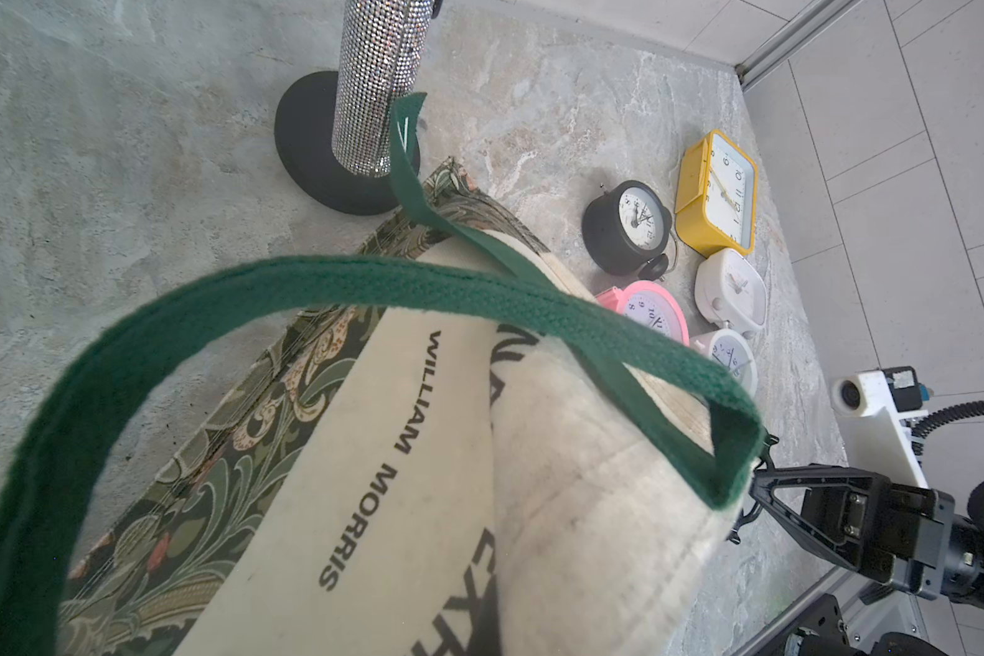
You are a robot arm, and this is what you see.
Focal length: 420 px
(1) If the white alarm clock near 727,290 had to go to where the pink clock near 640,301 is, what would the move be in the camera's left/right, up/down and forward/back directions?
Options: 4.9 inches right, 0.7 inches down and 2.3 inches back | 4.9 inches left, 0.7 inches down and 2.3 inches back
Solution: 4.9 inches left, 0.7 inches down and 2.3 inches back
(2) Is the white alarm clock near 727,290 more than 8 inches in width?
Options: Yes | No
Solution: No
